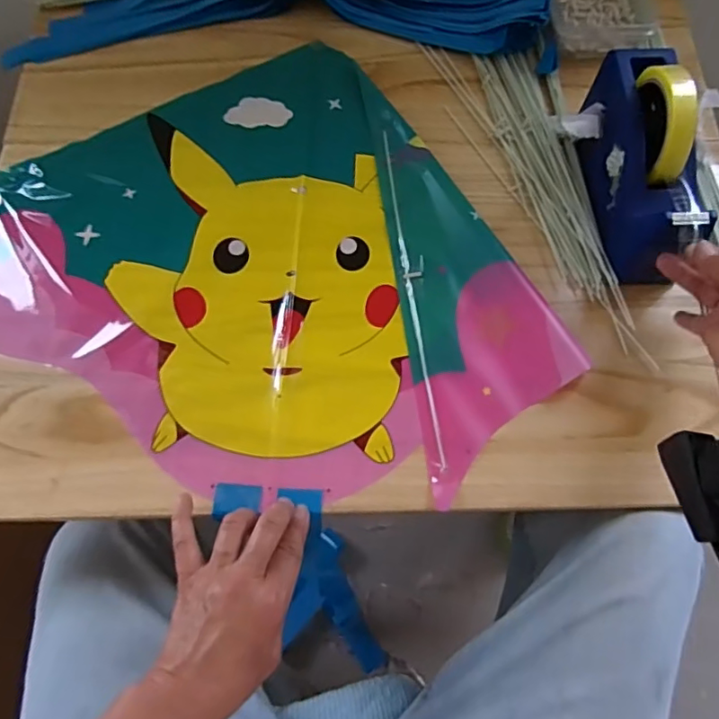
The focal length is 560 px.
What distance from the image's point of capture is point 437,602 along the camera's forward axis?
2.989 ft

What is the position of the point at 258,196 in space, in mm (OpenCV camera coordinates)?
(-102, -167, 575)

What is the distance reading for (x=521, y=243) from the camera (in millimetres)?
544

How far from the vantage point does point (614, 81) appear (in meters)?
0.497

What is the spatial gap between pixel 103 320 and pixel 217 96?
276 millimetres

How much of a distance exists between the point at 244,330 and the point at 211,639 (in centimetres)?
26.2

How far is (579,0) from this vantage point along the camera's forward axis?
61.4 cm

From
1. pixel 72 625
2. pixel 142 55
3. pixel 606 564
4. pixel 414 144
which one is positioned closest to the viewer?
pixel 606 564

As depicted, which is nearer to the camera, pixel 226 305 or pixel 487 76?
pixel 226 305

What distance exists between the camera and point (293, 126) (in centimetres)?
60.6

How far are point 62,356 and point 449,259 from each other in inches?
14.65

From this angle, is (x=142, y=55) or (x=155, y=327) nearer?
(x=155, y=327)

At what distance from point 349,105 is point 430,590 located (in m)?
0.736

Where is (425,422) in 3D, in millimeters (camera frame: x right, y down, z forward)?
(59, 56, 489)

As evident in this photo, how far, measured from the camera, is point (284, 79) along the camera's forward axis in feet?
2.052

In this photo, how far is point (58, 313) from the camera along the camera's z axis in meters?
0.547

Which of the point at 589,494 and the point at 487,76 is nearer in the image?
the point at 589,494

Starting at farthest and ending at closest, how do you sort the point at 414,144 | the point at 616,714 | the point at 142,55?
the point at 142,55 > the point at 414,144 > the point at 616,714

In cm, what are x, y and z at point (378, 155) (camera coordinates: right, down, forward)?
(2.1, -21.3, 58.2)

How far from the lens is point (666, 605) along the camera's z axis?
41.8cm

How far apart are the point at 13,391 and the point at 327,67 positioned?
46.2 centimetres

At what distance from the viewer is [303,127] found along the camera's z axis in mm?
603

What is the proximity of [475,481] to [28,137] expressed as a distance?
58.8 centimetres
